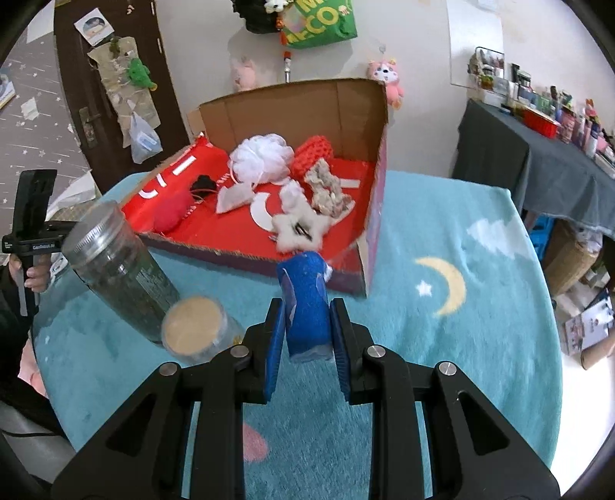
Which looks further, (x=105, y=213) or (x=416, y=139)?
(x=416, y=139)

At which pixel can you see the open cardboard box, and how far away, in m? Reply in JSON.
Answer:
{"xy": [292, 112], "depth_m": 0.344}

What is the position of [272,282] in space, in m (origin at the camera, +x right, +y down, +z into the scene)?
(-0.031, 0.034, 0.217)

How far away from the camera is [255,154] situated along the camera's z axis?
319 millimetres

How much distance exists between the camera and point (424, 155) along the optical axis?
1.09 m

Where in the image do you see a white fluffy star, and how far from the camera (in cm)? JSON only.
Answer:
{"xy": [300, 227], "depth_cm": 24.7}

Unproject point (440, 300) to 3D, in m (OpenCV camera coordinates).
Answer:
(0.115, 0.047, 0.175)

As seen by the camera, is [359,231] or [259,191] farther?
[259,191]

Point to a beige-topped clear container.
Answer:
(194, 325)

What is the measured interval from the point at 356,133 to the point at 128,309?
0.36 meters

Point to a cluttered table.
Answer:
[538,146]

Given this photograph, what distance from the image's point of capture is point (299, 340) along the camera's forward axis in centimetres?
10.6

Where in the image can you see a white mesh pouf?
[261, 158]

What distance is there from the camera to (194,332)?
4.03 inches

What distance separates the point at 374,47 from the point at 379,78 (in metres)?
0.19

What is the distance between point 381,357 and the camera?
7.2 cm

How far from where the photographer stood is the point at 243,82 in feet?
3.40

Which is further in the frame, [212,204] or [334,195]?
[212,204]

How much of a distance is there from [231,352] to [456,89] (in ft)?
4.20

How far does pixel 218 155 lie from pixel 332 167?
232mm

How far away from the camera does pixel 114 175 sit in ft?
3.38

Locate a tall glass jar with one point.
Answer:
(119, 277)

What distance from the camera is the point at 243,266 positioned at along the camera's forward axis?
0.716 feet
